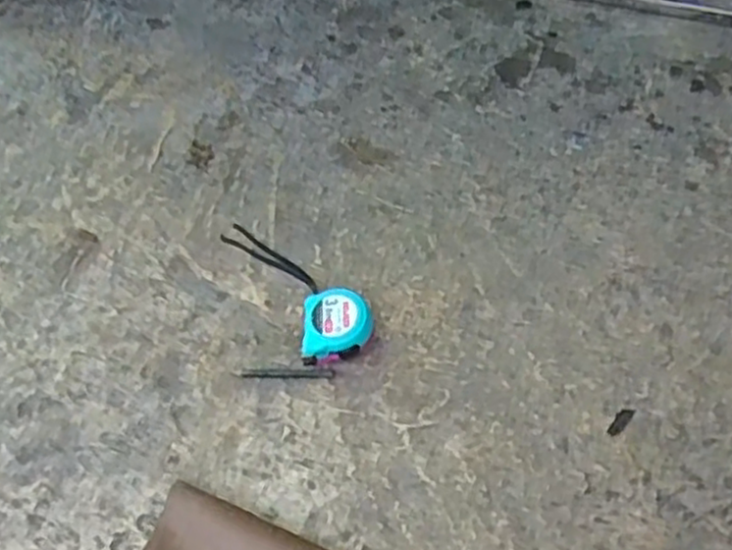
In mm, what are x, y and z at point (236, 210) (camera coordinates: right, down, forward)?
(-124, -62, 722)

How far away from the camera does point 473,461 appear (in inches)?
23.09

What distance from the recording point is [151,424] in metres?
0.613

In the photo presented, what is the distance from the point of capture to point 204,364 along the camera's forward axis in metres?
0.641

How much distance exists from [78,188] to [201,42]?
22.4cm

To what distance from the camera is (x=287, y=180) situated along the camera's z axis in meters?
0.741

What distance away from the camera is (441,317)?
25.65 inches

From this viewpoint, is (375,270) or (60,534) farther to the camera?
(375,270)

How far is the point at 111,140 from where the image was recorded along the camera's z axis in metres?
0.771

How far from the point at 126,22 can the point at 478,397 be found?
58.7 cm

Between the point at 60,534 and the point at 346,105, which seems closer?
the point at 60,534

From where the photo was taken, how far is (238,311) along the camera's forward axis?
2.197 feet

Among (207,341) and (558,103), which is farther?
(558,103)

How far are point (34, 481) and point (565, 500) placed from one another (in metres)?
0.412

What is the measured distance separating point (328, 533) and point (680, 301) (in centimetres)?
35.3

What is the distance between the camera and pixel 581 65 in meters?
0.794

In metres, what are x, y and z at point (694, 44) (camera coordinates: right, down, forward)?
(0.349, -0.245, 0.799)

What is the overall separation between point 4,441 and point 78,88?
389mm

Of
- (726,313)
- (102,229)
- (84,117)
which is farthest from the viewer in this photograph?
(84,117)

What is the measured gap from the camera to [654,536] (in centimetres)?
54.9

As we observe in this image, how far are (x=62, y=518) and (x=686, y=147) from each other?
2.112 ft

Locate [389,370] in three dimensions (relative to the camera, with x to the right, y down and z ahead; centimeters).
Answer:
(1.9, 8.0, 63.1)

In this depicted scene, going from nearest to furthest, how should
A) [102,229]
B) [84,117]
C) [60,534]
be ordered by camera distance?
1. [60,534]
2. [102,229]
3. [84,117]
